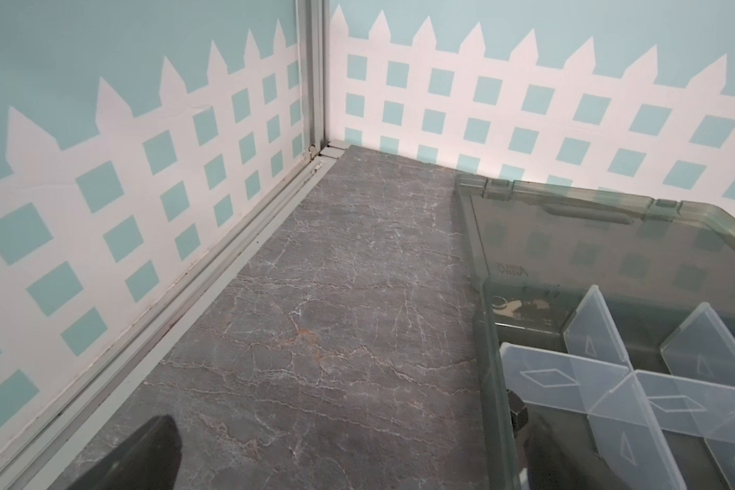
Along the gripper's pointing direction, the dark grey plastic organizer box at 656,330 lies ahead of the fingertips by 14.6cm.
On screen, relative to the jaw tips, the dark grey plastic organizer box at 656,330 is higher.
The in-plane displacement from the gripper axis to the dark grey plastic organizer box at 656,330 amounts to 23.7cm right and 9.2cm down.
